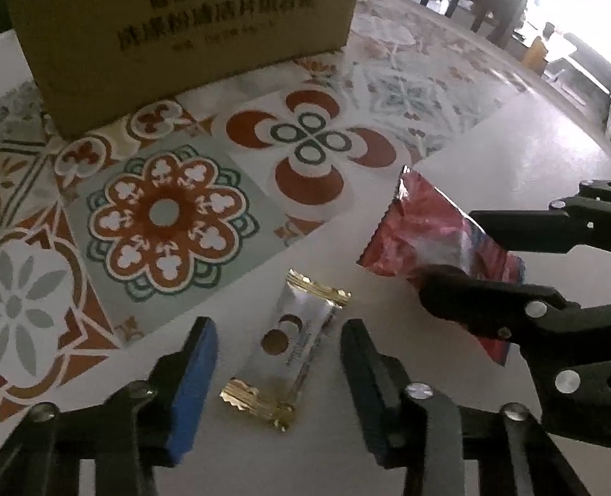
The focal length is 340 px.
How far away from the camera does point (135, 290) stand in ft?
0.417

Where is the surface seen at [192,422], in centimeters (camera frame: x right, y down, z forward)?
(-2.9, 4.7, 7.9)

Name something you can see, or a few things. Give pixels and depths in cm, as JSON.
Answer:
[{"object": "small white-and-gold candy wrapper", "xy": [288, 346], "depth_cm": 11.4}]

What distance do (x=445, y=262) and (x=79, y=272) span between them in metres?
0.152

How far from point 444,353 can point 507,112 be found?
0.724 ft

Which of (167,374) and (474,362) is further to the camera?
(474,362)

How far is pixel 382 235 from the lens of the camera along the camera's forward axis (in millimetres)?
119

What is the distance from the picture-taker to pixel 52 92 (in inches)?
5.26

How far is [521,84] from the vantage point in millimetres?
276

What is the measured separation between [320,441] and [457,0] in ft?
2.165

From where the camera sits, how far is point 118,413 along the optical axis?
0.063m

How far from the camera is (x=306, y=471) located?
3.98 inches

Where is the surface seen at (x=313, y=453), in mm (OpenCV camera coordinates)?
(4, 73, 105)

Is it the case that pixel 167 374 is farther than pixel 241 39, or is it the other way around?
pixel 241 39

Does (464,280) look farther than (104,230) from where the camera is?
No

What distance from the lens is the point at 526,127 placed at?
22.9 cm

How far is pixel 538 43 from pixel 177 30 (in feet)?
6.054

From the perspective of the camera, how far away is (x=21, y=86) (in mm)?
203
